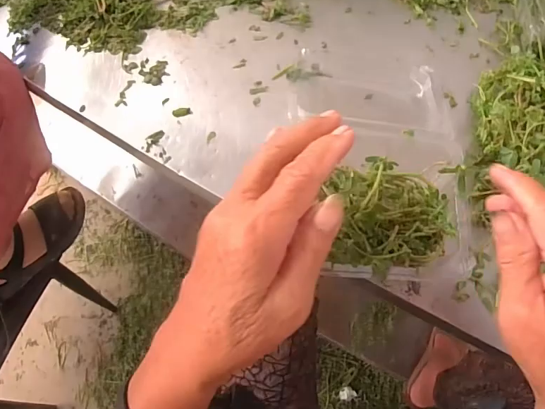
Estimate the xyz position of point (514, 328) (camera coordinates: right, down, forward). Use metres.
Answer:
(0.122, 0.064, 0.190)

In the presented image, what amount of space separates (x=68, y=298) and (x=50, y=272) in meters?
0.455

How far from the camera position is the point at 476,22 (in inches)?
17.25

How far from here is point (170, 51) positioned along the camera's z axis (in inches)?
15.40

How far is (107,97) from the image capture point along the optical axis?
372 mm

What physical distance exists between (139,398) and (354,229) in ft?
0.566

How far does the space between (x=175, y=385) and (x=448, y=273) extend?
21.1 cm

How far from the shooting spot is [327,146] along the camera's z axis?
21.5cm

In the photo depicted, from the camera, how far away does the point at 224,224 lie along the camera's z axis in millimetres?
204

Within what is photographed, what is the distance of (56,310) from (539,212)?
116.7cm

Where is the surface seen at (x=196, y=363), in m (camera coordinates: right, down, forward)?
(-0.040, 0.078, 0.204)

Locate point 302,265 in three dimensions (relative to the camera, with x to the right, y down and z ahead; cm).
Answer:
(1.4, 2.9, 20.3)

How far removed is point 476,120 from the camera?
0.373 metres

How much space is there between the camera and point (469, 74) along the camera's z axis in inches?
15.82

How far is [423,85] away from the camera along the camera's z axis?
372 millimetres

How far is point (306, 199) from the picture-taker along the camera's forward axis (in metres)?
0.205
